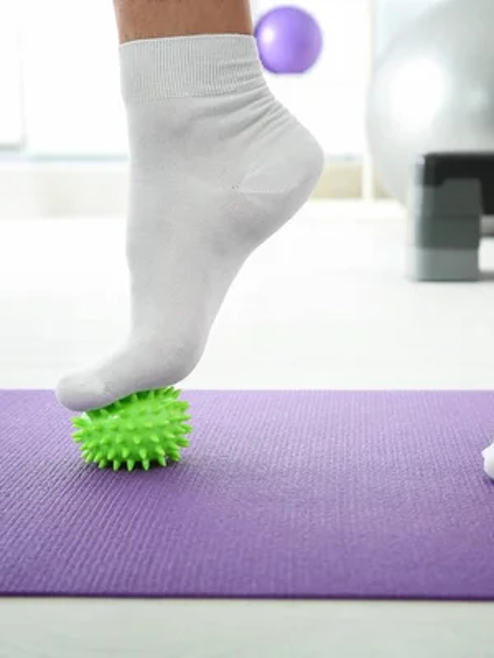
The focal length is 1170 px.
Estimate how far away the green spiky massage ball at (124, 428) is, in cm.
98.5
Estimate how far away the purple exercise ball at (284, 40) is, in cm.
430.5
